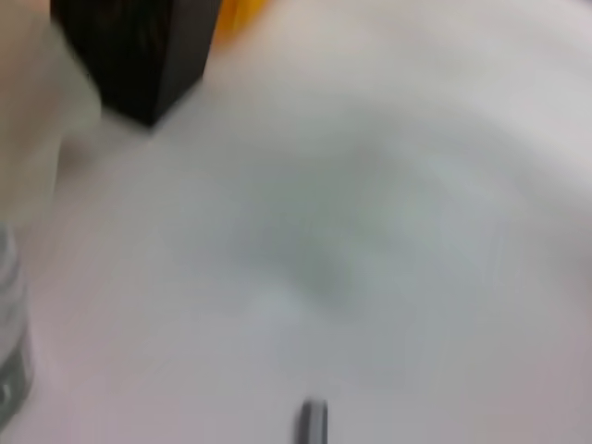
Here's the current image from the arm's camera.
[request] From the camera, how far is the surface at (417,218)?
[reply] 38.0 cm.
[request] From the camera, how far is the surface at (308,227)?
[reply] 34.6 cm.
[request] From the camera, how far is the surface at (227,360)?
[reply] 27.8 cm.
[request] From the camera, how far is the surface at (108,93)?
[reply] 34.2 cm.
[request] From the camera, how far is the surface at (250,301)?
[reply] 30.2 cm.
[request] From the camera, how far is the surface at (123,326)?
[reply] 27.2 cm.
